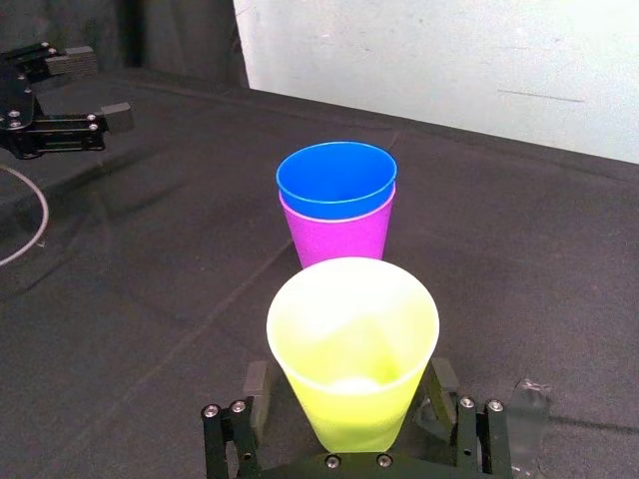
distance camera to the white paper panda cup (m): no white paper panda cup visible
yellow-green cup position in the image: column 353, row 348
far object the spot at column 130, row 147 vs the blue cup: spot at column 130, row 147
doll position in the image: doll not found
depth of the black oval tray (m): not found
